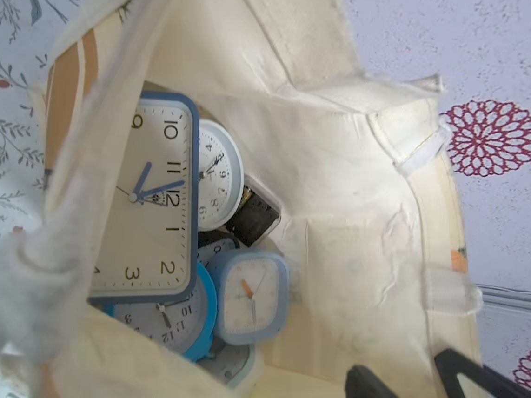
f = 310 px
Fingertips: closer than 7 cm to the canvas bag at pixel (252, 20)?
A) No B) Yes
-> A
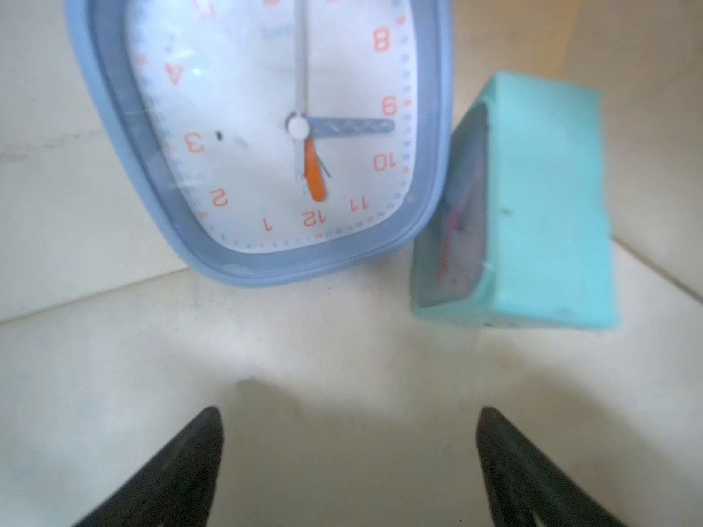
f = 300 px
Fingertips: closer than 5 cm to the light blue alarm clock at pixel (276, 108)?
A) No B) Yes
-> A
